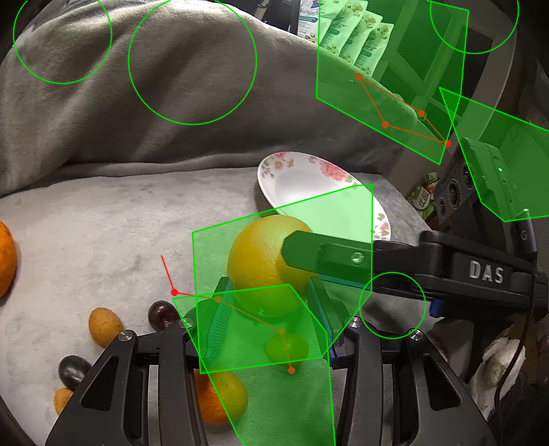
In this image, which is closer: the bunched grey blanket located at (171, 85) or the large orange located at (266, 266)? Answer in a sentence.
The nearer to the camera, of the bunched grey blanket located at (171, 85) and the large orange located at (266, 266), is the large orange.
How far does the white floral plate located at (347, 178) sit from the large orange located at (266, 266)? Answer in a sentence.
The distance of the large orange located at (266, 266) from the white floral plate located at (347, 178) is about 24.1 centimetres.
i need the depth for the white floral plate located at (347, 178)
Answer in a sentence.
The camera's distance to the white floral plate located at (347, 178) comes out to 30.2 centimetres.
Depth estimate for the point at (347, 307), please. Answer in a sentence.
Seen from the camera, the point at (347, 307) lies at a depth of 17.4 centimetres.
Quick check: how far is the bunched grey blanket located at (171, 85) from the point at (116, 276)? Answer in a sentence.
Going straight from the bunched grey blanket located at (171, 85) to the point at (116, 276) covers 19.1 centimetres.
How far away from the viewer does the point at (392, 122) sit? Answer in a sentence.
The image puts the point at (392, 122) at a depth of 34.2 centimetres.
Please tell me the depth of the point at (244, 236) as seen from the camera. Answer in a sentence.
The range from the camera to the point at (244, 236) is 12.8 centimetres.
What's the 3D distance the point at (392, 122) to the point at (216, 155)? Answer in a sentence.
A string stretched from the point at (392, 122) to the point at (216, 155) would measure 35.5 centimetres.
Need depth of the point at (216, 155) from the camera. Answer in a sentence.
The distance between the lens and the point at (216, 155) is 26.0 centimetres.
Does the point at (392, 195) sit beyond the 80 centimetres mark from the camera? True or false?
False
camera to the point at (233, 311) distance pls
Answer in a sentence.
From the lens, the point at (233, 311) is about 14.4 centimetres away.
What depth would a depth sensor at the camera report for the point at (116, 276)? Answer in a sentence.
The camera's distance to the point at (116, 276) comes out to 12.5 centimetres.
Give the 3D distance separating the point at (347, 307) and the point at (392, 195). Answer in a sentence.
Taking depth into account, the point at (347, 307) and the point at (392, 195) are 32.9 centimetres apart.
